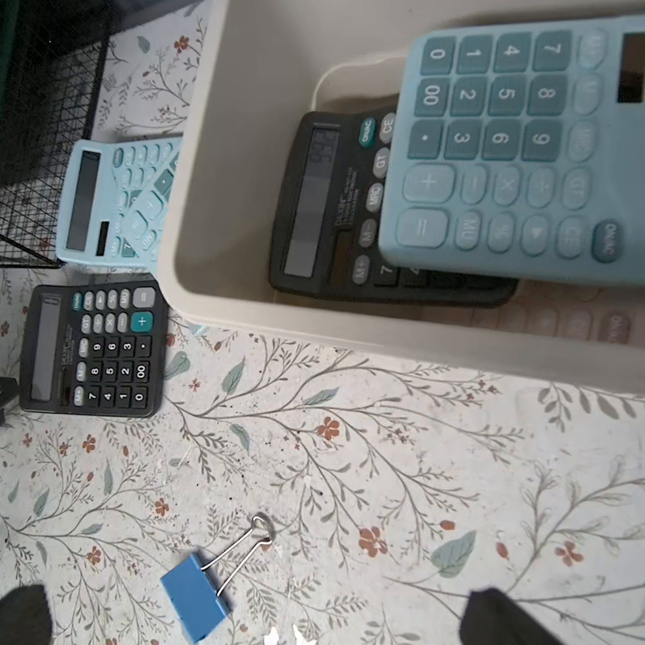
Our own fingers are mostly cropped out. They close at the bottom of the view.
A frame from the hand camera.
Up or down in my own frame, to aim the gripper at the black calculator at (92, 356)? Down
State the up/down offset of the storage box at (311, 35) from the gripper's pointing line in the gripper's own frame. 13.4 centimeters up
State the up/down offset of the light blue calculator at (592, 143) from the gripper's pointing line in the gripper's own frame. 8.0 centimeters up
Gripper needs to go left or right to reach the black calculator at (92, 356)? Left
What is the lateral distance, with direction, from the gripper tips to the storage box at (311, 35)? 3.1 centimeters right
